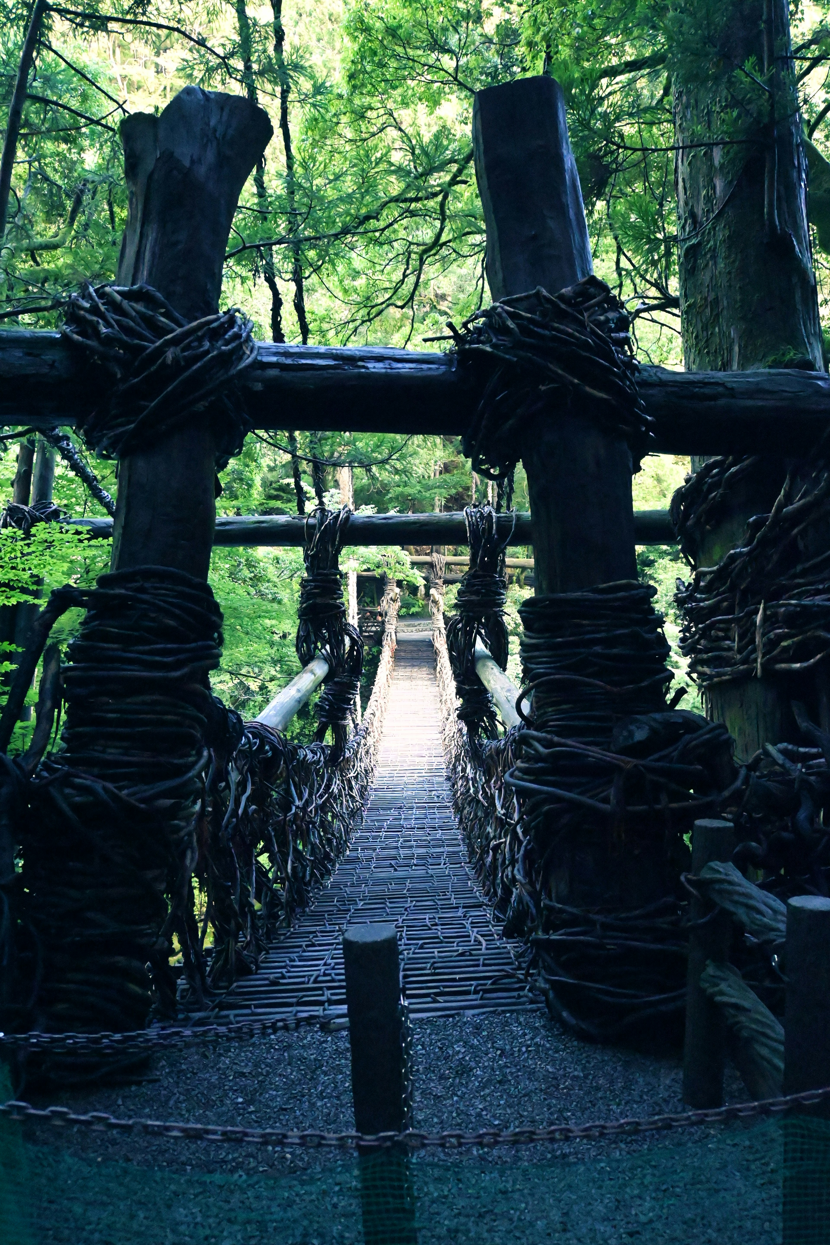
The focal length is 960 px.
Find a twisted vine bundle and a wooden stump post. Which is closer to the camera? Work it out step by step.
Twisted vine bundle: at (590, 808), depth ≈ 334.0 cm
Wooden stump post: at (187, 273), depth ≈ 371.7 cm
Depths: 334.0 < 371.7
Closer: twisted vine bundle
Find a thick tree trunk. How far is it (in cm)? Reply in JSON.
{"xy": [560, 438], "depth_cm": 368.8}
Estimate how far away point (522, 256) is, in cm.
392.7
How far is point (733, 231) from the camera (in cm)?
492.4
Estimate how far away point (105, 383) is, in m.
3.498
